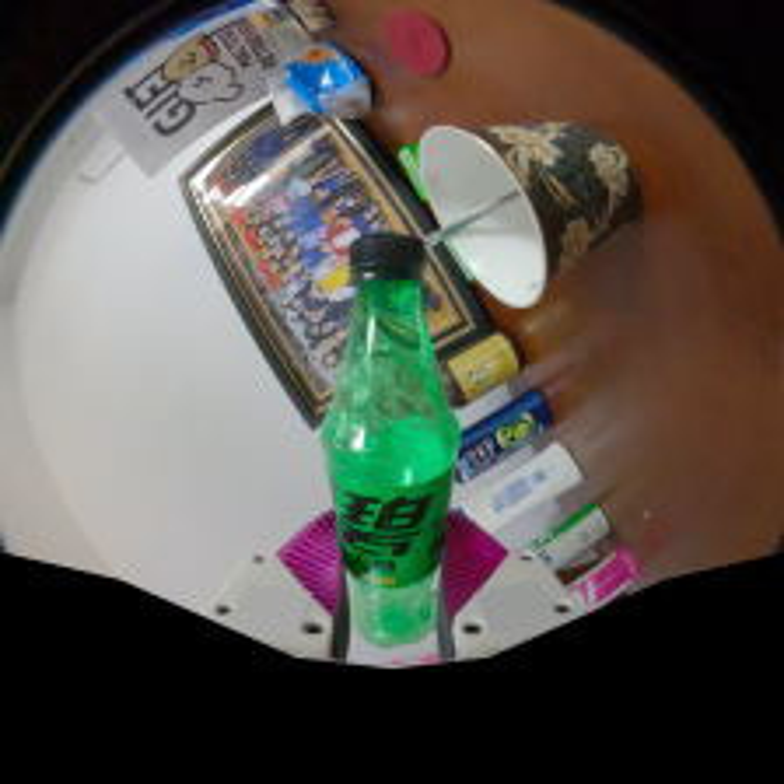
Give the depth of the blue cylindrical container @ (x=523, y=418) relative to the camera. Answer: 0.407 meters
